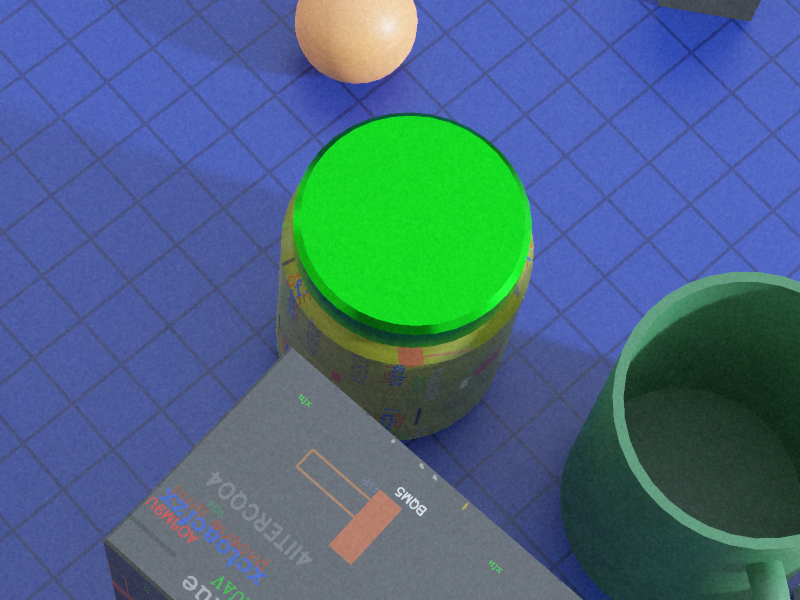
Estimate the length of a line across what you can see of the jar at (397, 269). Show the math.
Actual size ≈ 7.1 cm
Endpoints: (282, 227), (517, 313)
Size in the image = √((517 - 282)² + (313 - 227)²) = 250 px
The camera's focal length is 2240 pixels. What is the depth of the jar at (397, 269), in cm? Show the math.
Depth = focal length × actual size / size in the image = 2240 × 7.1 / 250 = 63.6 cm
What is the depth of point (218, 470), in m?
0.520
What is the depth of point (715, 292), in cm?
62.4
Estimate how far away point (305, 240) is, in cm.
61.4
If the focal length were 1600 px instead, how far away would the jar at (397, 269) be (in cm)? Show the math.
Depth = focal length × actual size / size in the image = 1600 × 7.1 / 250 = 45.4 cm
